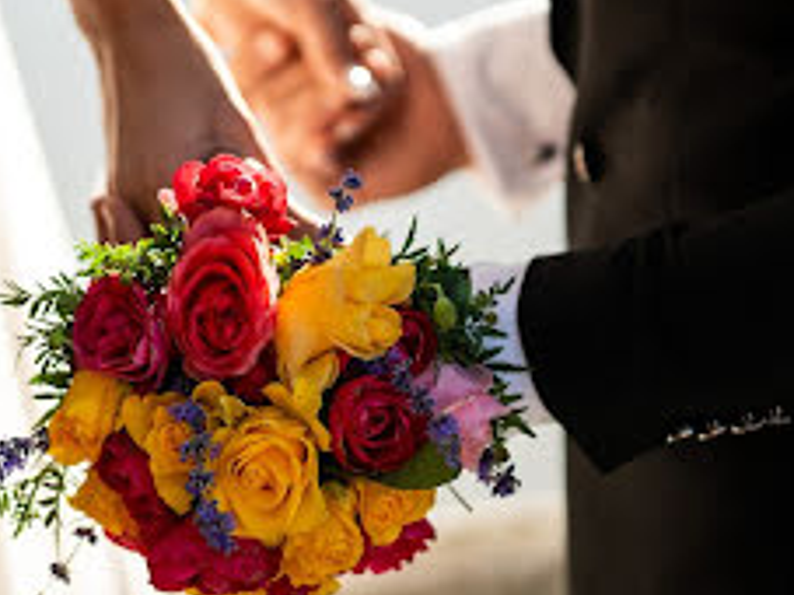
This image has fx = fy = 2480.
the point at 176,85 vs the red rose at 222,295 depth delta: 26 cm
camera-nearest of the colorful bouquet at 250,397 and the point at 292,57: the colorful bouquet at 250,397
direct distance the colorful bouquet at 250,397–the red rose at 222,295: 6 cm
